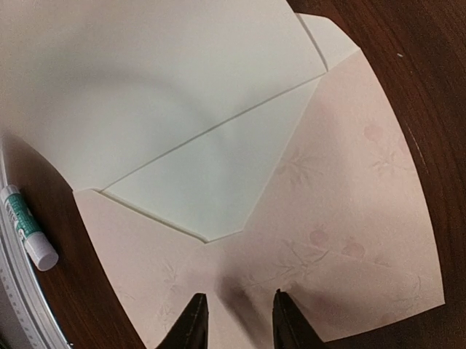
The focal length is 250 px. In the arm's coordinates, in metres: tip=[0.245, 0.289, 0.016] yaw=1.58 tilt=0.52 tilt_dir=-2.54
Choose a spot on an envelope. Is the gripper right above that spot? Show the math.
Envelope: pixel (279, 185)
Where the gripper would land: (245, 297)
Gap right in the picture: about 0.014 m
Gap up in the picture: about 0.050 m
Picture right, in the arm's axes = (cos(yaw), sin(yaw)) = (cos(1.58), sin(1.58)) = (-0.009, 1.000)
Picture up, in the arm's axes = (-sin(yaw), cos(yaw)) = (-1.000, -0.009)
Move = gap right * picture right + gap up * picture up = 0.014 * (-0.009, 1.000) + 0.050 * (-1.000, -0.009) = (-0.050, 0.014) m
Target = tip + move = (0.245, 0.289) + (-0.050, 0.014) = (0.195, 0.303) m
Distance to move = sqrt((-0.050)^2 + 0.014^2) = 0.052 m
Lined up (within 0.02 m)? 0.052 >= 0.02, so no
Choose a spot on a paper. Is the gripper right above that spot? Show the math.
Paper: pixel (337, 234)
Where the gripper would land: (245, 297)
Gap right in the picture: about 0.037 m
Gap up in the picture: about 0.031 m
Picture right, in the arm's axes = (cos(yaw), sin(yaw)) = (cos(1.58), sin(1.58)) = (-0.009, 1.000)
Picture up, in the arm's axes = (-sin(yaw), cos(yaw)) = (-1.000, -0.009)
Move = gap right * picture right + gap up * picture up = 0.037 * (-0.009, 1.000) + 0.031 * (-1.000, -0.009) = (-0.031, 0.037) m
Target = tip + move = (0.245, 0.289) + (-0.031, 0.037) = (0.214, 0.326) m
Distance to move = sqrt((-0.031)^2 + 0.037^2) = 0.048 m
Lined up (within 0.02 m)? 0.048 >= 0.02, so no
